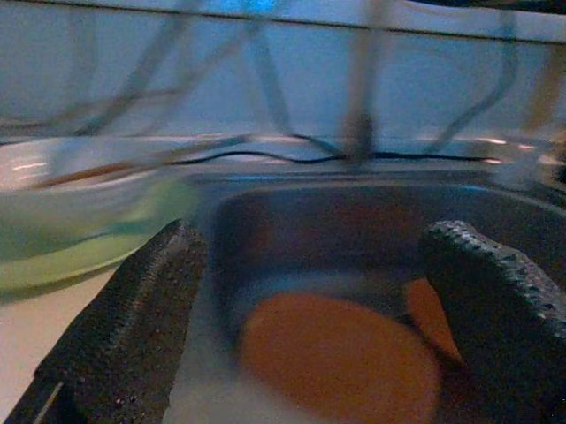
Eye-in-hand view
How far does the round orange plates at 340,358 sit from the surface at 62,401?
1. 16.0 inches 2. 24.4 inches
1

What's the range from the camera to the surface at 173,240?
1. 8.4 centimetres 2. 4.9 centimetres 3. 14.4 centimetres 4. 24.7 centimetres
1

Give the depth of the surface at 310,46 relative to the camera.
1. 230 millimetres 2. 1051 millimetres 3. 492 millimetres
3

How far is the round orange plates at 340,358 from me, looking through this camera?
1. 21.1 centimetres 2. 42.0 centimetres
2

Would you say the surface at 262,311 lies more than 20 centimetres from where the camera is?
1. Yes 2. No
1

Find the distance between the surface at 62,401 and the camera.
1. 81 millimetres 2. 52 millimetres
2

